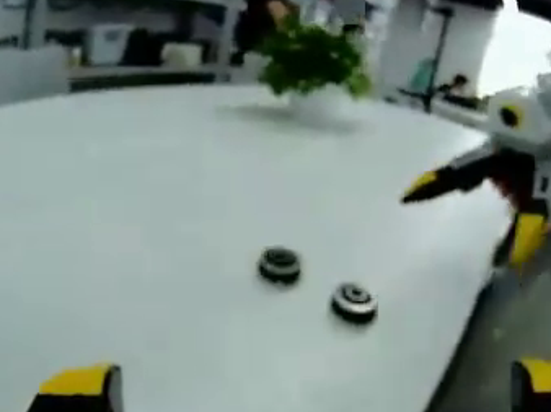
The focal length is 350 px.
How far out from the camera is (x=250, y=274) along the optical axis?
0.988 ft

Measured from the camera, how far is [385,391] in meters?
0.210

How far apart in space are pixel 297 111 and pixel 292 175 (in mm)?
414

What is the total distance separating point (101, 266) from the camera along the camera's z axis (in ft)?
0.889

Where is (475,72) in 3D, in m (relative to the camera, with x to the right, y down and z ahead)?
(2.888, -1.992, 4.225)

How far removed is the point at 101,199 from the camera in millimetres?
359

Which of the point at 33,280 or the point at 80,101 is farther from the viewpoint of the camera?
the point at 80,101

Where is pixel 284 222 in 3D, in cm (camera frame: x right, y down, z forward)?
(1.0, 1.8, 38.6)

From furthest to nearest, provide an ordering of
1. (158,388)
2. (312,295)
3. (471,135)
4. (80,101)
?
1. (471,135)
2. (80,101)
3. (312,295)
4. (158,388)

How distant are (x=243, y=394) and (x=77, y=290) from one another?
154mm

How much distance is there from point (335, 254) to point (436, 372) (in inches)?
6.21

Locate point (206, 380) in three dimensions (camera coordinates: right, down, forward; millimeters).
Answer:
(-47, 112, 202)

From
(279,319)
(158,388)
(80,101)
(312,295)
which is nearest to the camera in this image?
(158,388)

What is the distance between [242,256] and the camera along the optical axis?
322mm

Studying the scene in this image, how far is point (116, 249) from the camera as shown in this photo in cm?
29.4

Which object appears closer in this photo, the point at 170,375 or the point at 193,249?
the point at 170,375

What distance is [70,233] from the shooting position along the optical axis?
0.976 feet

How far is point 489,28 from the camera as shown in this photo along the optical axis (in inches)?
153.70

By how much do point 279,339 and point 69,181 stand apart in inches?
12.58

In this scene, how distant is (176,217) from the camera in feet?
1.171

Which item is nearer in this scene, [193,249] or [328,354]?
[328,354]

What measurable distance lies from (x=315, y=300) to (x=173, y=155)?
31.8 centimetres

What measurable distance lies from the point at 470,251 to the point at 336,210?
187 mm
